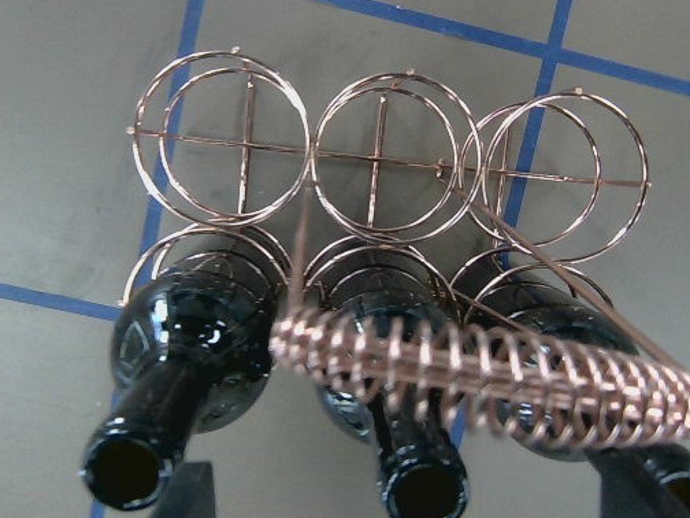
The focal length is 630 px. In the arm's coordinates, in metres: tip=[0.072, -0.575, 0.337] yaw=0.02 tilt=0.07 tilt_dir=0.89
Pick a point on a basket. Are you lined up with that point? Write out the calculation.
Basket: at (381, 158)
Going straight down, the gripper lands at: (356, 301)
Offset right in the image ≈ 0.019 m
Offset up in the image ≈ 0.103 m
Image right, in the arm's axes = (cos(yaw), sin(yaw)) = (cos(0.02), sin(0.02)) = (1.000, 0.020)
Image up, in the arm's axes = (-sin(yaw), cos(yaw)) = (-0.020, 1.000)
Move = offset right × image right + offset up × image up = 0.019 × (1.000, 0.020) + 0.103 × (-0.020, 1.000) = (0.017, 0.103) m
New position = tip + move = (0.072, -0.575) + (0.017, 0.103) = (0.089, -0.472) m
Length of the move = √(0.017² + 0.103²) = 0.104 m
Lined up (within 0.02 m)? 0.104 ≥ 0.02, so no
